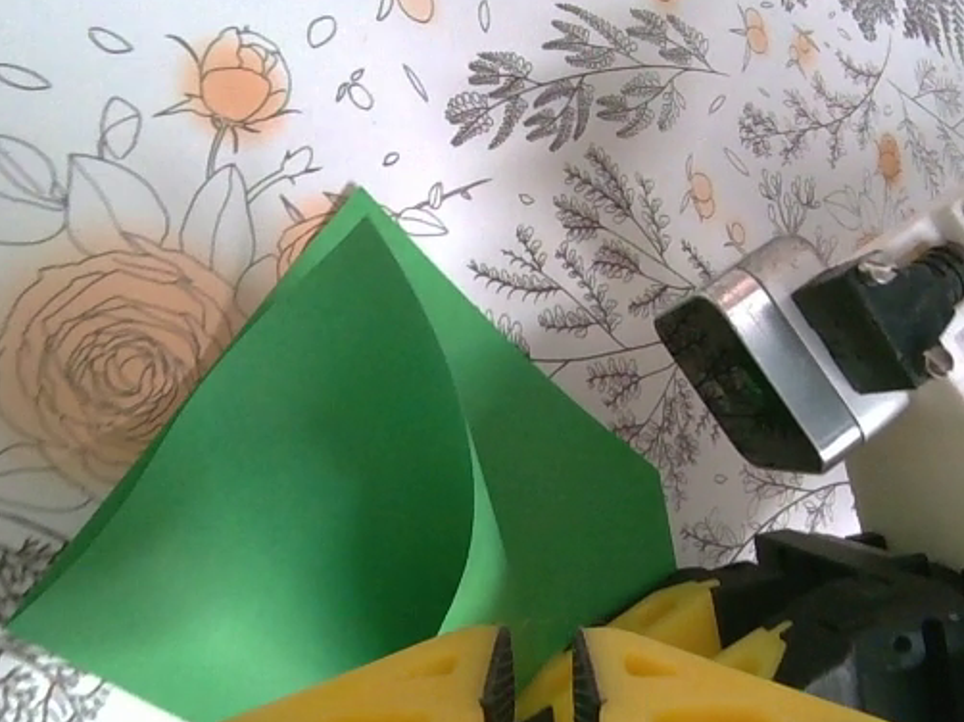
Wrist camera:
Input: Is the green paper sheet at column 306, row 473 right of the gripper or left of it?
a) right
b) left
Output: b
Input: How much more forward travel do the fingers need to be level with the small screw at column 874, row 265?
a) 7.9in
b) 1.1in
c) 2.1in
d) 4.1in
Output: c
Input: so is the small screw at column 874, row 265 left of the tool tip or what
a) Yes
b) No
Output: b
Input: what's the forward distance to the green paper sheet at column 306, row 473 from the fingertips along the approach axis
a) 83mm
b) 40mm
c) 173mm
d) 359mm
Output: b
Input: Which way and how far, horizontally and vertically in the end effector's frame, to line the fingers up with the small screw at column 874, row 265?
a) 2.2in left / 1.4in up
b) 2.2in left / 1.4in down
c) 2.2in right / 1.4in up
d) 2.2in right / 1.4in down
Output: c
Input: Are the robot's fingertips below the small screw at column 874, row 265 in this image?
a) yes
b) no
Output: a
